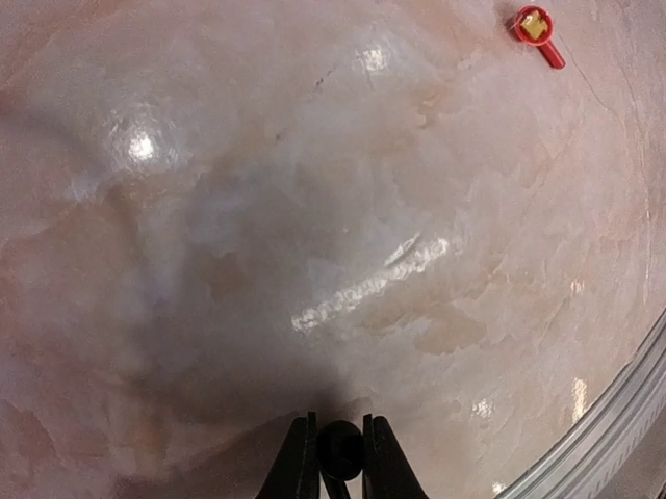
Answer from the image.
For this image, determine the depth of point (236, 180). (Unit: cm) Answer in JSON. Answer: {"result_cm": 8.3}
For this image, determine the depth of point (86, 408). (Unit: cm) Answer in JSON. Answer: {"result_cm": 7.6}
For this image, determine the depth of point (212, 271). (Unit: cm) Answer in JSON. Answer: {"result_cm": 8.4}
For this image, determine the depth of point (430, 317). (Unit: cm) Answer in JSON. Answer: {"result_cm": 10.8}
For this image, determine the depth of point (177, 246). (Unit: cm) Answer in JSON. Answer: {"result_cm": 8.1}
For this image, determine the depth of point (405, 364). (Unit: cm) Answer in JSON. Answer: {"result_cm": 10.8}
